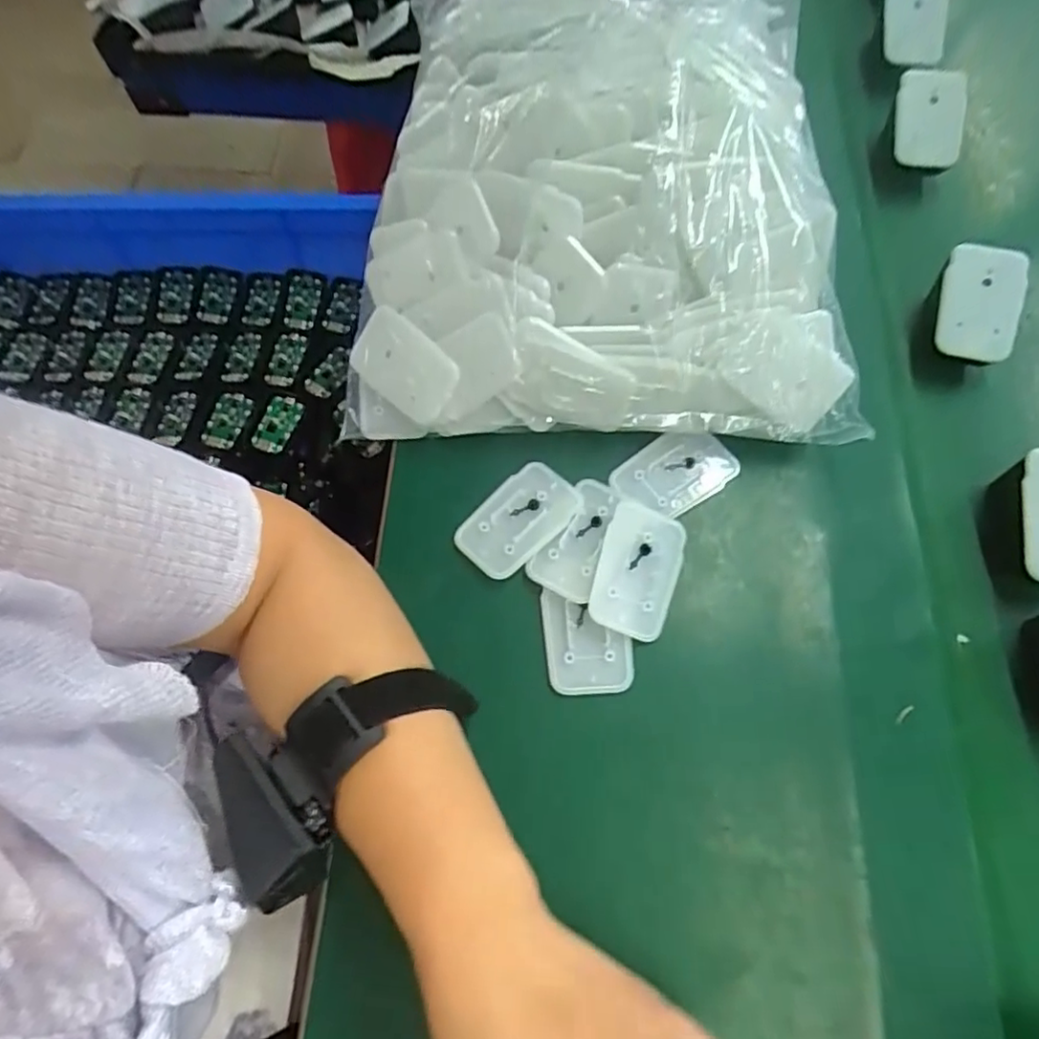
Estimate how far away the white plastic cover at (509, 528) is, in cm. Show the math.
Opposite edges: (473, 564), (561, 477)
True span ≈ 6.9 cm
Span in the image = √((561 - 473)² + (564 - 477)²) = 124 px
Focal length ≈ 630 px
Distance from the camera = focal length · true span / span in the image = 630 · 6.9 / 124 = 35.1 cm
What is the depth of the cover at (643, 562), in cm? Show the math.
Opposite edges: (655, 510), (618, 632)
True span ≈ 6.8 cm
Span in the image = √((655 - 618)² + (632 - 510)²) = 127 px
Distance from the camera = focal length · true span / span in the image = 630 · 6.8 / 127 = 33.7 cm
